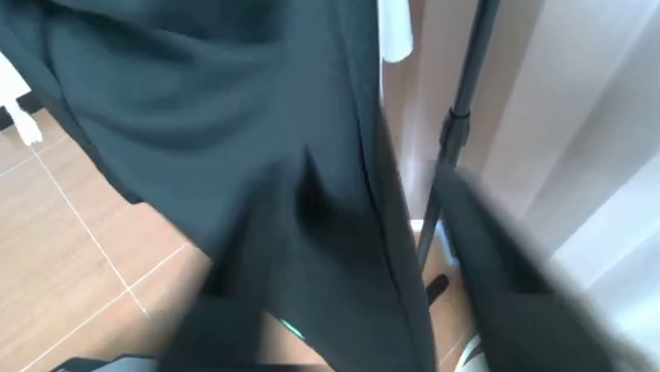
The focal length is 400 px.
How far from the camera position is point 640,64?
21.57 inches

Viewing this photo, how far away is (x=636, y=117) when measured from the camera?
60.1 centimetres

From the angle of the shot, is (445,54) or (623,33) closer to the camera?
(623,33)

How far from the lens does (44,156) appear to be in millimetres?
1512

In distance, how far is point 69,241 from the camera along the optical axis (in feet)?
4.209

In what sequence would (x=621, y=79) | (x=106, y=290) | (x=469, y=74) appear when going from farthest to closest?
(x=106, y=290), (x=621, y=79), (x=469, y=74)

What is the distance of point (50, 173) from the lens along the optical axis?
146.6 centimetres

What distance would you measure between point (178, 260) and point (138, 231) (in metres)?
0.197

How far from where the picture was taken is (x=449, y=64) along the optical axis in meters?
0.841

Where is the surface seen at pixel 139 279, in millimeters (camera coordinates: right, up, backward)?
(-583, -286, -1196)

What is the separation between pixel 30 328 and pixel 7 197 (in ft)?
1.834

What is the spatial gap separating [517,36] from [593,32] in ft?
0.426

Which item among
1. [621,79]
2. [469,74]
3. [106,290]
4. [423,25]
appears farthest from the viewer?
[106,290]

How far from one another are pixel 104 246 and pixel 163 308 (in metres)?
0.319

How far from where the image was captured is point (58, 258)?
1.247 m

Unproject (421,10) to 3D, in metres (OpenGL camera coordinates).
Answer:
(0.186, 0.356, -0.800)

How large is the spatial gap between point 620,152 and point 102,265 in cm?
136.8

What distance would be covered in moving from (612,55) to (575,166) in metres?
0.236

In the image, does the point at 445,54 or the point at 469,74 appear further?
the point at 445,54

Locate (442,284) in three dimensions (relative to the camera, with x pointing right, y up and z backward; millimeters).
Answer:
(336, -294, -1172)

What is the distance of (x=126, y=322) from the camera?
1.118 m

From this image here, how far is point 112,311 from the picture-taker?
113.8 centimetres
